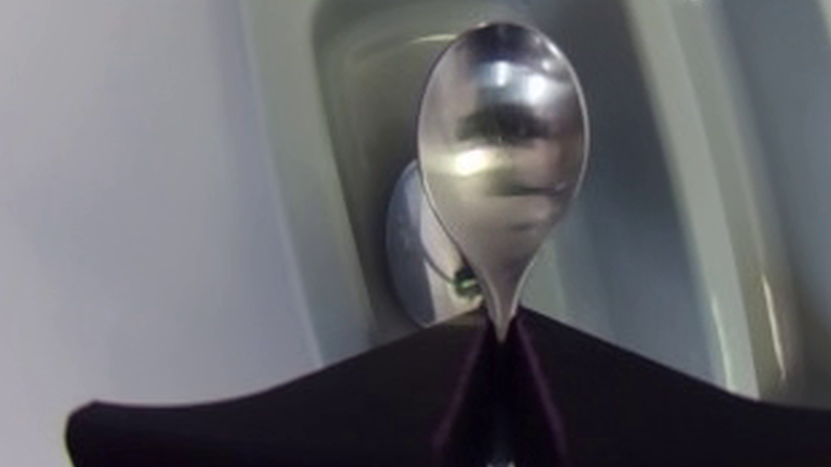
Looking at the spoon located at (x=499, y=132), how wide is it (centimetres)? Tell me briefly.
The spoon located at (x=499, y=132) measures 2.5 cm across.

The spoon located at (x=499, y=132) length (centimetres)? Tell me briefly.
The actual length of the spoon located at (x=499, y=132) is close to 5.1 cm.

Find the depth of the spoon located at (x=499, y=132). In centimetres, please. Tell me briefly.
The spoon located at (x=499, y=132) has a depth from the camera of 9.4 cm.

How far back from the lens is the utensil located at (x=435, y=285) (centimetres)? Tell me briefly.
The distance between the lens and the utensil located at (x=435, y=285) is 11.1 cm.

